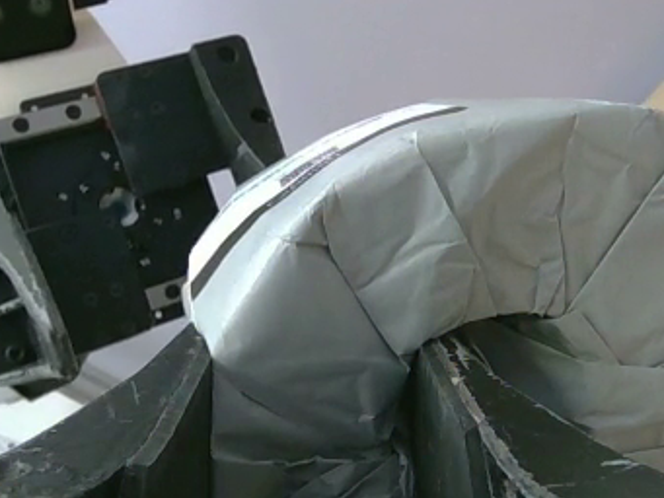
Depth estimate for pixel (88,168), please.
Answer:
The depth of pixel (88,168) is 0.299 m.
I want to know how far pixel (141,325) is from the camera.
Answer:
Relative to the camera, pixel (141,325) sits at a depth of 0.288 m.
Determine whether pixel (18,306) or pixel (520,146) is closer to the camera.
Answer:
For pixel (18,306) versus pixel (520,146), closer to the camera is pixel (520,146).
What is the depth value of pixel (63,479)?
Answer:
Measured from the camera, pixel (63,479) is 0.069 m away.
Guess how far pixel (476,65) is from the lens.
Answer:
Seen from the camera, pixel (476,65) lies at a depth of 0.637 m.
